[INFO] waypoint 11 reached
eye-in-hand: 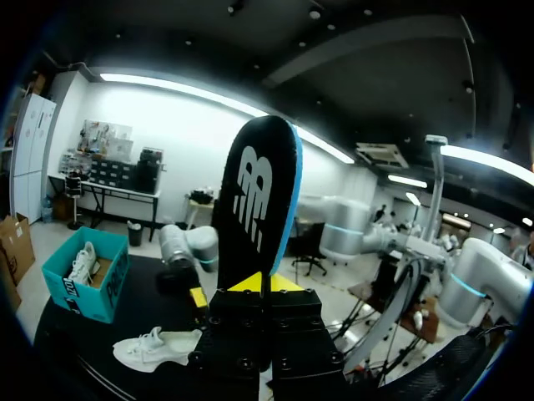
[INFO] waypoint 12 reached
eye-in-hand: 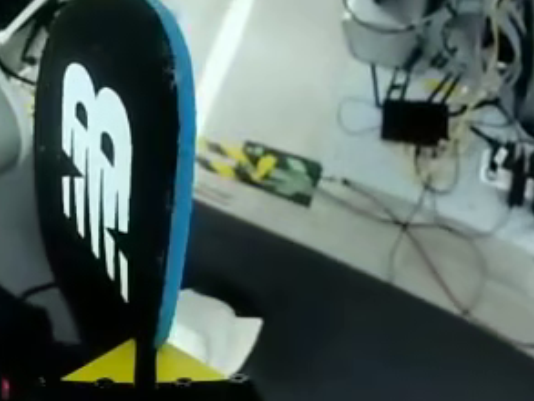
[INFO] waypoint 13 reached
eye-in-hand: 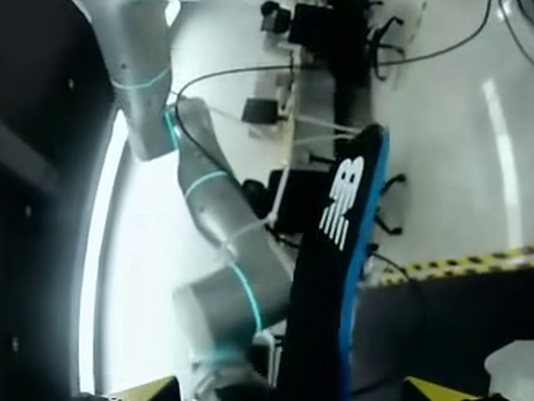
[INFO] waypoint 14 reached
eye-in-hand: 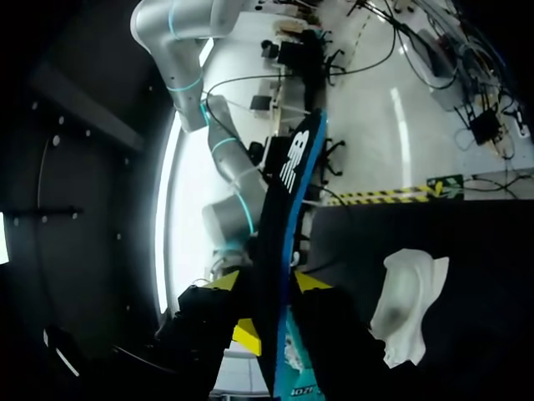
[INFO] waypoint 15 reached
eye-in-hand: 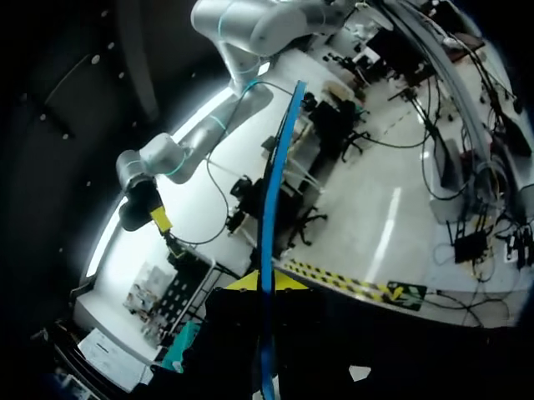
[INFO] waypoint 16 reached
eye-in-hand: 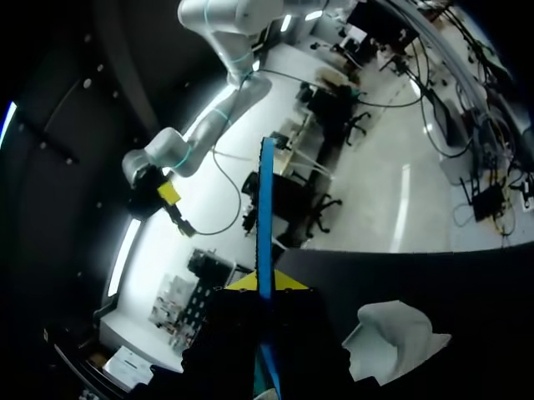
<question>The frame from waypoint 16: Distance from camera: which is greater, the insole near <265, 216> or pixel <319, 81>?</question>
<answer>pixel <319, 81></answer>
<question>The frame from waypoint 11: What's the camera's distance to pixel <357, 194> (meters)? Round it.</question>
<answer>4.6 m</answer>
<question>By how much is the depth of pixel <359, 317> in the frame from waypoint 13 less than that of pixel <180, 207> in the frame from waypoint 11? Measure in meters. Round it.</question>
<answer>2.1 m</answer>
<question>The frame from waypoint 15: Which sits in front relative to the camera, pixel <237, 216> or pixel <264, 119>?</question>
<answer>pixel <237, 216></answer>
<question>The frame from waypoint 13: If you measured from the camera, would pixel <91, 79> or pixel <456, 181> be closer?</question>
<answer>pixel <456, 181></answer>
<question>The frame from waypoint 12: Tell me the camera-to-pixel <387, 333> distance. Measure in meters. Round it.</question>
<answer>0.4 m</answer>
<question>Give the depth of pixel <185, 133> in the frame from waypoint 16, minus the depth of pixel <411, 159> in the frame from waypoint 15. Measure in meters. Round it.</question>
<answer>1.4 m</answer>
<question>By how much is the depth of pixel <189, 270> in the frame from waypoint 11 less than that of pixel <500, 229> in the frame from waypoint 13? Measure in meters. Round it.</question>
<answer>0.7 m</answer>
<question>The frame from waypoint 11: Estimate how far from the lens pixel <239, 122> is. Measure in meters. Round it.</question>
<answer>3.1 m</answer>
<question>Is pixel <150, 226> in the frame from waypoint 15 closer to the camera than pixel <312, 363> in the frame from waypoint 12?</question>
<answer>no</answer>
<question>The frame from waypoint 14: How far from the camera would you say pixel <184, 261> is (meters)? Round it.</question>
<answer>3.0 m</answer>
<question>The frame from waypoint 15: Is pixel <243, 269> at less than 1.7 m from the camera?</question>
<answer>no</answer>
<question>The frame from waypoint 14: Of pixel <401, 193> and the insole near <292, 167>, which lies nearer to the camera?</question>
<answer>the insole near <292, 167></answer>
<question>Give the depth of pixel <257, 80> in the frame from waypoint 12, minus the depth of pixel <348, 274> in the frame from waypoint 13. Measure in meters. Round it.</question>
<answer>1.3 m</answer>
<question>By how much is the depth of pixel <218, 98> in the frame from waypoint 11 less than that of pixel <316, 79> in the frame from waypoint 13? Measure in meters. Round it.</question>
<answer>1.1 m</answer>
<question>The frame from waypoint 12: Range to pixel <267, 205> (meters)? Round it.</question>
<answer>1.3 m</answer>
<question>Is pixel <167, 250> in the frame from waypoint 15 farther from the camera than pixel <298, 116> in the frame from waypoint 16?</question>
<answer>no</answer>
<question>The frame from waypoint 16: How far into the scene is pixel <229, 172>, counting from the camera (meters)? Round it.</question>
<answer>3.0 m</answer>
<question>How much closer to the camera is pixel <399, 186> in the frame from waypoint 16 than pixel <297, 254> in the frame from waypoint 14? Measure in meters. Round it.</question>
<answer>1.2 m</answer>
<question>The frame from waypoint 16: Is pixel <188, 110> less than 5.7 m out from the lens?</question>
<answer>yes</answer>
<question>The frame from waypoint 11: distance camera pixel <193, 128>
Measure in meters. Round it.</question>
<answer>2.7 m</answer>
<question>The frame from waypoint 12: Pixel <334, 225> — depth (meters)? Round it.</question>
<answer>1.2 m</answer>
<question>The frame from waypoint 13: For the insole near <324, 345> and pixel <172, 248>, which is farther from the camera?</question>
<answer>pixel <172, 248></answer>
